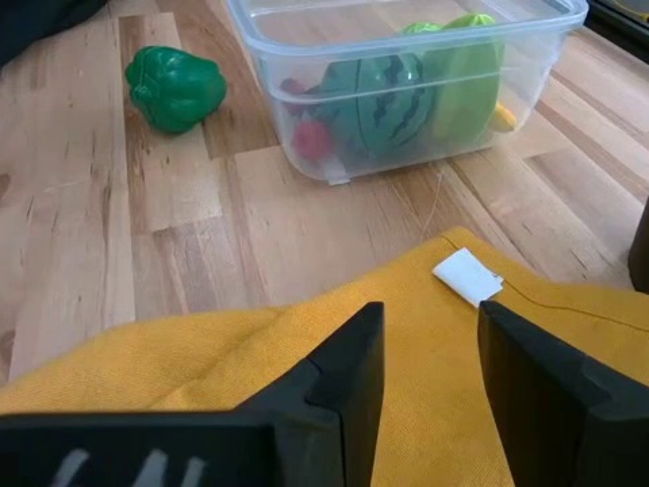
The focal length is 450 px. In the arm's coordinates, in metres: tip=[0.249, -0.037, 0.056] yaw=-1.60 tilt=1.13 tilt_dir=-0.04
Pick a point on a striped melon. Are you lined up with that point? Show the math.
Striped melon: at (380, 121)
Spot straight below the gripper: (415, 427)
Error right in the image ≈ -0.016 m
Error up in the image ≈ 0.139 m
Image right, in the arm's axes = (cos(yaw), sin(yaw)) = (cos(-1.60), sin(-1.60)) = (-0.029, -1.000)
Image up, in the arm's axes = (-sin(yaw), cos(yaw)) = (1.000, -0.029)
Move = error right × image right + error up × image up = -0.016 × (-0.029, -1.000) + 0.139 × (1.000, -0.029) = (0.139, 0.012) m
New position = tip + move = (0.249, -0.037) + (0.139, 0.012) = (0.388, -0.025) m
Length of the move = √(0.139² + 0.012²) = 0.140 m
Lined up (within 0.02 m)? 0.140 ≥ 0.02, so no
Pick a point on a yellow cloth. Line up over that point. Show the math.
Yellow cloth: at (400, 365)
Spot straight below the gripper: (415, 427)
Error right in the image ≈ -0.005 m
Error up in the image ≈ 0.022 m
Image right, in the arm's axes = (cos(yaw), sin(yaw)) = (cos(-1.60), sin(-1.60)) = (-0.029, -1.000)
Image up, in the arm's axes = (-sin(yaw), cos(yaw)) = (1.000, -0.029)
Move = error right × image right + error up × image up = -0.005 × (-0.029, -1.000) + 0.022 × (1.000, -0.029) = (0.022, 0.004) m
New position = tip + move = (0.249, -0.037) + (0.022, 0.004) = (0.271, -0.033) m
Length of the move = √(0.022² + 0.004²) = 0.022 m
Lined up before the move (within 0.02 m)? 0.022 ≥ 0.02, so no
